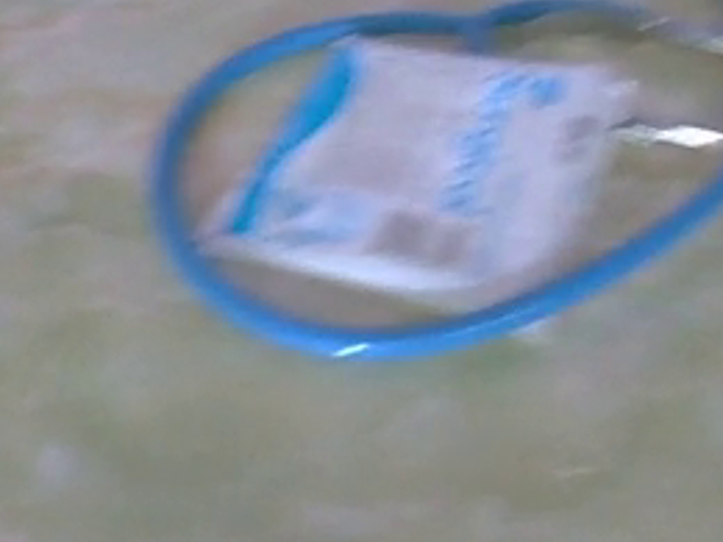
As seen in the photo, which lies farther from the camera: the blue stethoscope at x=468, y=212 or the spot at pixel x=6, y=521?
blue stethoscope at x=468, y=212
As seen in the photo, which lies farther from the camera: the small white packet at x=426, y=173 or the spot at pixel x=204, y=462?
small white packet at x=426, y=173
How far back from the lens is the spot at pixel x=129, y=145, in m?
0.373
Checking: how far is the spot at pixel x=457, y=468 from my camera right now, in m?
0.284
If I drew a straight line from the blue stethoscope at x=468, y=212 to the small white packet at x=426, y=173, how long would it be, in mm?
20
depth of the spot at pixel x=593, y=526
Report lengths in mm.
272
